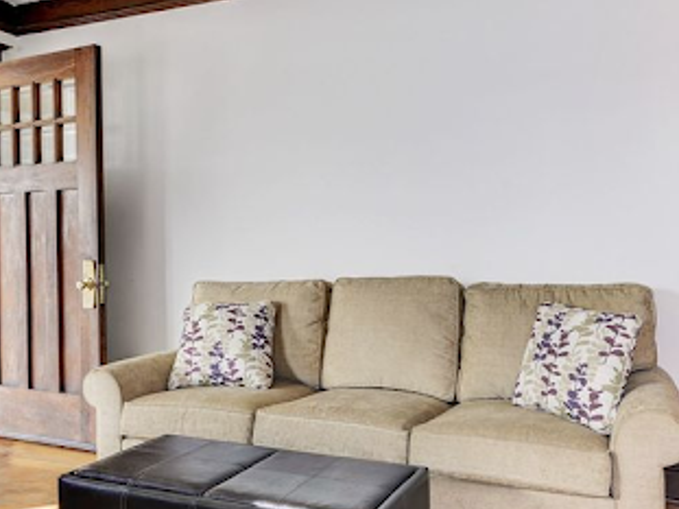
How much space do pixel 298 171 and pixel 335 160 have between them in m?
0.21

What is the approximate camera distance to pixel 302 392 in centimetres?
306

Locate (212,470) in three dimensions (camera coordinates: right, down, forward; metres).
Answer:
(-0.35, 0.60, 2.04)

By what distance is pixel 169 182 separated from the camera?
3.99 m

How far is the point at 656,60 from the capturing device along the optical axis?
117 inches

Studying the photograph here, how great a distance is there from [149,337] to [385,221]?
1.52 metres

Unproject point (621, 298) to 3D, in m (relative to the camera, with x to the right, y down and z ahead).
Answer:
(1.09, 0.17, 2.82)

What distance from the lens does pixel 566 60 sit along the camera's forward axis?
10.2 ft

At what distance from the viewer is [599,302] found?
9.28 feet

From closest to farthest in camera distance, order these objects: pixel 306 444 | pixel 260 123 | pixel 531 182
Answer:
pixel 306 444 → pixel 531 182 → pixel 260 123

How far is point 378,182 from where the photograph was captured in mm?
3473

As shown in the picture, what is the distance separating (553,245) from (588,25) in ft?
3.10

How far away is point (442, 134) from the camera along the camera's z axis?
334 cm

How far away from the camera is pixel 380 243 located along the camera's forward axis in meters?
3.48

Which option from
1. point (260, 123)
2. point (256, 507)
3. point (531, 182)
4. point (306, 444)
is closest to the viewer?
point (256, 507)

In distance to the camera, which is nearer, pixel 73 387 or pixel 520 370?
pixel 520 370

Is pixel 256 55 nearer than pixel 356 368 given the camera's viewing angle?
No

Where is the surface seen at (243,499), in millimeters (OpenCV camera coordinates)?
(-238, 607, 1837)

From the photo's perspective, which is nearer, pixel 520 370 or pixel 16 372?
pixel 520 370

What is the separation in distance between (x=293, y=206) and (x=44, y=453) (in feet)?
5.88

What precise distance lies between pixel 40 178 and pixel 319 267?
158 cm

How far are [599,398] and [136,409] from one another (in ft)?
5.65

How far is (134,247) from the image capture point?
4090mm
